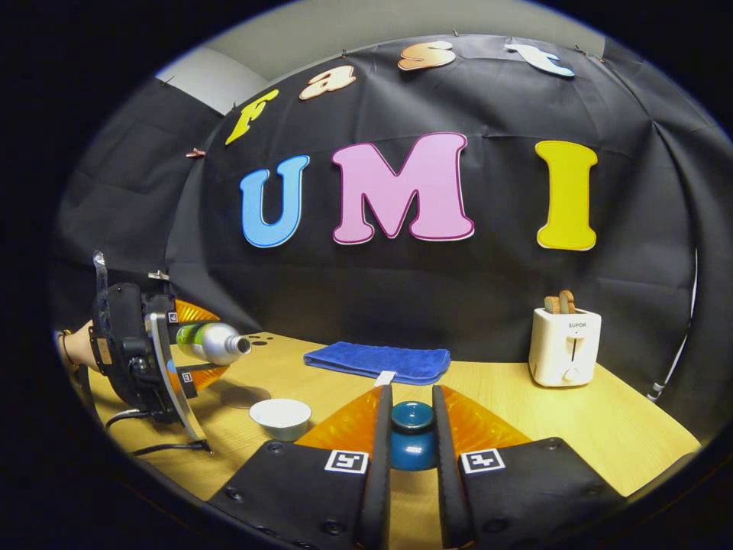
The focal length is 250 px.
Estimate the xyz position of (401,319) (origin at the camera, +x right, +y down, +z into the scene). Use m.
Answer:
(0.093, 0.139, 0.656)

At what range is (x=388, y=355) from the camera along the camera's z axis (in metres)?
0.63

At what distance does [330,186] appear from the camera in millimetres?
691

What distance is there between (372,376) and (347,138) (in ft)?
2.48

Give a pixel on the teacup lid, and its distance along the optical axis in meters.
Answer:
(411, 435), 0.085 meters

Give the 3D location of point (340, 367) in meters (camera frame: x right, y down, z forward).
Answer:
(-0.074, 0.260, 0.579)

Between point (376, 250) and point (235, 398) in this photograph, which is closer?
point (235, 398)

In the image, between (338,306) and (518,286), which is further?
(338,306)

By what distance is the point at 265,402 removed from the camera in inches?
10.75

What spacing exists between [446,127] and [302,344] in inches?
33.97

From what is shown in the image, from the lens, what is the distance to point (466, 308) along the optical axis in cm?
57.2

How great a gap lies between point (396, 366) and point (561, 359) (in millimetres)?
371

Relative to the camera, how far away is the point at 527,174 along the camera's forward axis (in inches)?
17.14

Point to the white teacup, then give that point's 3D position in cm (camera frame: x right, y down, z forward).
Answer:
(280,418), at (-11.8, 19.8, 24.5)

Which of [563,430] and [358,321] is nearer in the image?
[563,430]

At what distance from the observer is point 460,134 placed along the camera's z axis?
500 millimetres

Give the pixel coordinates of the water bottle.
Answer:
[214,342]

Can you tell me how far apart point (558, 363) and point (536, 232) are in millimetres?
334

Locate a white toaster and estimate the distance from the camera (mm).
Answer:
[564, 345], 311 mm

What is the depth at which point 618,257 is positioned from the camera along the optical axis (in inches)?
13.75

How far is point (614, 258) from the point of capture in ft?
1.17

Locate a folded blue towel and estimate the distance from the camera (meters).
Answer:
(378, 360), 0.592 meters
